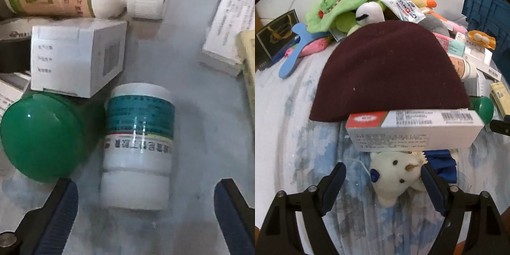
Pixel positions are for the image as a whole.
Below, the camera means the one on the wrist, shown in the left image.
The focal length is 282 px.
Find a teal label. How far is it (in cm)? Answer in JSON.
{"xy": [140, 113], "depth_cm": 12.7}
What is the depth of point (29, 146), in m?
0.110
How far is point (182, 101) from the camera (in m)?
0.159
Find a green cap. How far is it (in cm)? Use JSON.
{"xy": [43, 136], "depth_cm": 10.9}
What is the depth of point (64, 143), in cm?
11.2
